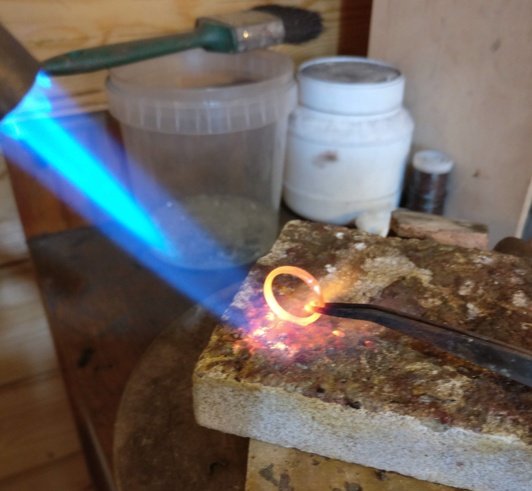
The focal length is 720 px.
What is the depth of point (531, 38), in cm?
48.2
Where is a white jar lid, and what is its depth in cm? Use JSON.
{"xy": [349, 86], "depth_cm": 51.7}
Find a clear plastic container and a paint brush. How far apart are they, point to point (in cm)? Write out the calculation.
Clear plastic container: pixel (208, 148), depth ≈ 53.0 cm
Paint brush: pixel (201, 36), depth ≈ 47.6 cm
Offset across the image ≈ 6.7 cm
Depth offset = 53.0 - 47.6 = 5.4 cm
Straight-line distance = √(offset across the image² + depth offset²) = √(6.7² + 5.4²) = 8.6 cm
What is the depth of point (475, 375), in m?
0.37
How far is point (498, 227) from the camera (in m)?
0.54
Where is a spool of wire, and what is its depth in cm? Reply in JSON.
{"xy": [429, 182], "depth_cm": 54.7}
